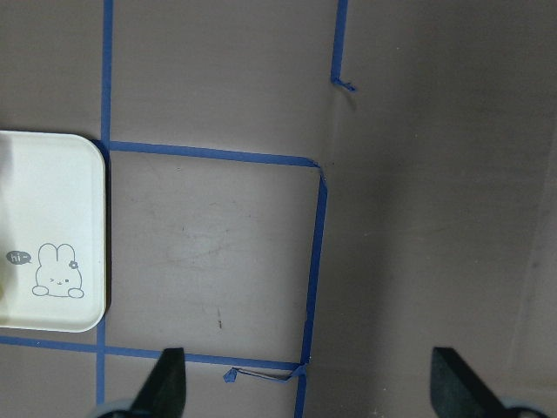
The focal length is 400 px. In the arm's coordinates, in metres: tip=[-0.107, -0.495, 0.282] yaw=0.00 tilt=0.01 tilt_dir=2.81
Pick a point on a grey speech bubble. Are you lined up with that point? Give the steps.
Grey speech bubble: pixel (16, 257)
Where the gripper would land: (296, 233)
Error right in the picture ~ -0.318 m
Error up in the picture ~ -0.022 m
Picture right, in the arm's axes = (cos(yaw), sin(yaw)) = (cos(0.00), sin(0.00)) = (1.000, 0.000)
Picture up, in the arm's axes = (-sin(yaw), cos(yaw)) = (0.000, 1.000)
Move = error right * picture right + error up * picture up = -0.318 * (1.000, 0.000) + (-0.022) * (0.000, 1.000) = (-0.318, -0.022) m
Goal = tip + move = (-0.107, -0.495) + (-0.318, -0.022) = (-0.425, -0.517) m
Distance to move = sqrt((-0.318)**2 + (-0.022)**2) = 0.319 m
Lined up (within 0.02 m)? 0.319 >= 0.02, so no
